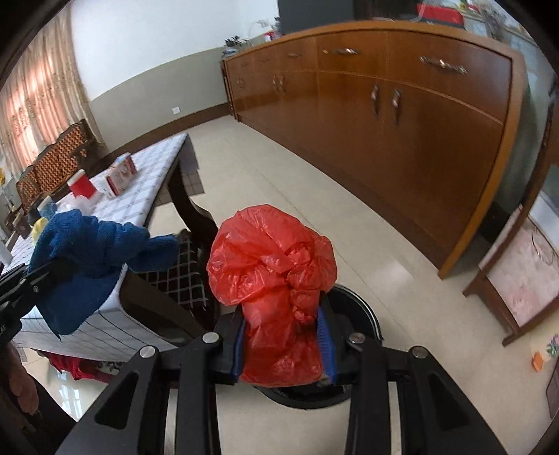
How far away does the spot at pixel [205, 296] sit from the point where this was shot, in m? 0.564 m.
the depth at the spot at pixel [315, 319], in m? 0.104 m.
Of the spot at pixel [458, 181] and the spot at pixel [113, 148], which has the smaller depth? The spot at pixel [458, 181].
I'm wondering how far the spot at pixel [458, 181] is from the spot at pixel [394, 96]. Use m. 0.317 m.
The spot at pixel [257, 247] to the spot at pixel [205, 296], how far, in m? 0.520 m.
